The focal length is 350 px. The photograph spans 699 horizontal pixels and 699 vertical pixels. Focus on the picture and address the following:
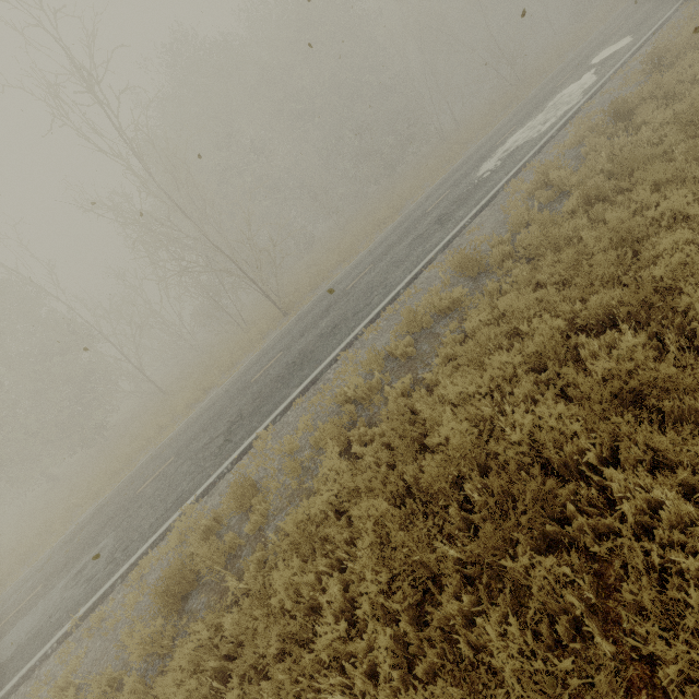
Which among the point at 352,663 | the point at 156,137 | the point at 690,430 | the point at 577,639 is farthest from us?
the point at 156,137

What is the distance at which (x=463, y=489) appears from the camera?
4.40 meters

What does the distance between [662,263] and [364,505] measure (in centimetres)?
470

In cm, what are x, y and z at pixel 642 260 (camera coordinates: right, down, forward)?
(401, -122, 478)

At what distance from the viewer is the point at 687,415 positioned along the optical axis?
325 cm

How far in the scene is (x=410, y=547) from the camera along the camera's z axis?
12.2 ft

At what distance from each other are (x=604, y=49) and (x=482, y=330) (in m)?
19.8

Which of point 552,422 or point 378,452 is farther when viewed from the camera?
point 378,452

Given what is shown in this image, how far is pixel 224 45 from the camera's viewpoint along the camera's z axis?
25.7m

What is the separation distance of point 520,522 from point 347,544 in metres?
2.49

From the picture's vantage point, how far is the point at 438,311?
7605 mm

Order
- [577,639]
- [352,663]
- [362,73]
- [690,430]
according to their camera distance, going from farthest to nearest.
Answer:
[362,73] > [352,663] > [690,430] > [577,639]

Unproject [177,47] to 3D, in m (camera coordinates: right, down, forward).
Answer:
(-11.72, -20.58, 23.81)

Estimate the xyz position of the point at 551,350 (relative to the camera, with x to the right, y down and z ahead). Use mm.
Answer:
(2660, 7, 4613)

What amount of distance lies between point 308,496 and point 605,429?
4.50 meters

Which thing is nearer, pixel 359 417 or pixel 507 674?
pixel 507 674

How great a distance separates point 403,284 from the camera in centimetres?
1034

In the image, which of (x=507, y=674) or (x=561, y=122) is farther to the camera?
(x=561, y=122)

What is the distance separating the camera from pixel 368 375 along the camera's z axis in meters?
7.85

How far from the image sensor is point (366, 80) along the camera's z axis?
2859cm

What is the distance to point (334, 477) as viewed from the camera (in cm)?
554

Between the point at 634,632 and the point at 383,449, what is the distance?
3.38 metres

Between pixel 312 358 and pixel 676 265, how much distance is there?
26.4ft
